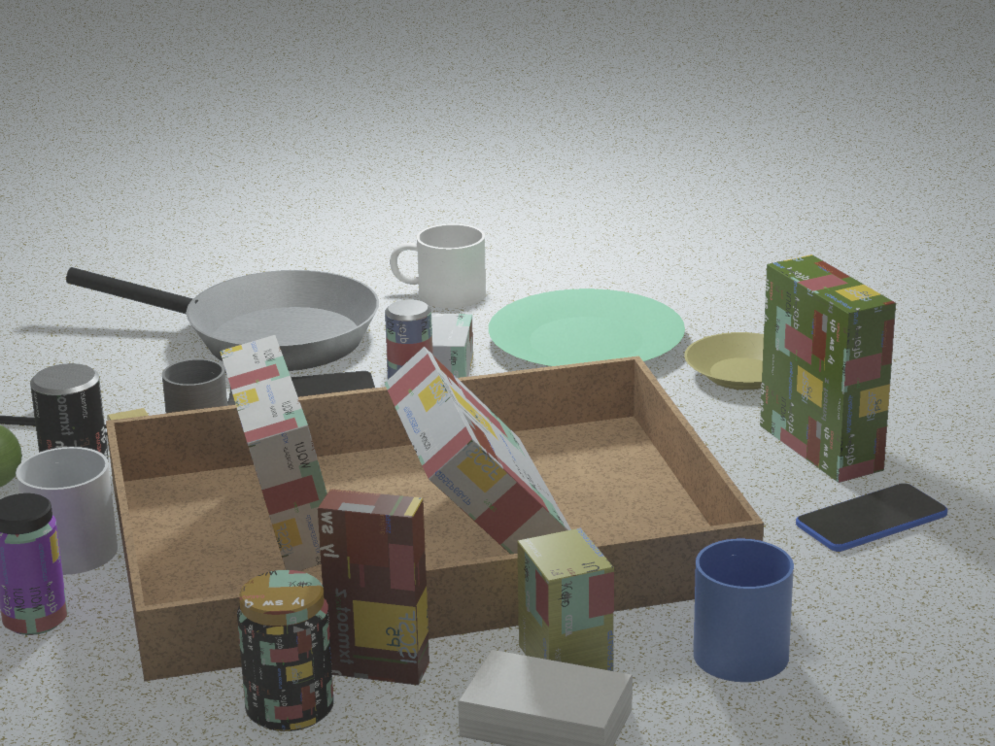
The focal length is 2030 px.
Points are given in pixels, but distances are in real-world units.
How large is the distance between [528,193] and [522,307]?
46.4cm

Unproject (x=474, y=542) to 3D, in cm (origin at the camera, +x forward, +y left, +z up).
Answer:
(207.2, 2.3, -17.3)

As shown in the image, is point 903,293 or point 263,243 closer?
point 903,293

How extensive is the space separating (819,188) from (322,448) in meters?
1.074

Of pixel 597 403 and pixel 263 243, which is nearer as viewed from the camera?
pixel 597 403

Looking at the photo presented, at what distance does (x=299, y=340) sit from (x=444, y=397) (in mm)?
548

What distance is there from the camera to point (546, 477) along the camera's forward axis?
2196 millimetres

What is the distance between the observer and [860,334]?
2112 mm

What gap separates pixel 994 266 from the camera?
272.1 centimetres

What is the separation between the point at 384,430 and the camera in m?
2.256

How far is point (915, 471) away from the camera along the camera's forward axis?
2.200 meters

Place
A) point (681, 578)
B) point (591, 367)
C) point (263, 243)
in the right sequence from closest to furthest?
point (681, 578)
point (591, 367)
point (263, 243)

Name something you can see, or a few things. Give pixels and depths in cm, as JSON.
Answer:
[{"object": "jar", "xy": [30, 565], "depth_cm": 189.6}, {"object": "mug", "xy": [75, 503], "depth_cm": 200.4}]

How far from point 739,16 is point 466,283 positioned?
146.1cm

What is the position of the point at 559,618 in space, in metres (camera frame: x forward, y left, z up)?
(1.807, -0.055, -0.219)

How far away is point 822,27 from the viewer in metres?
3.790

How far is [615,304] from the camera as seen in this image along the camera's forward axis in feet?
8.514

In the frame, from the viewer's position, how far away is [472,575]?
189.7 centimetres
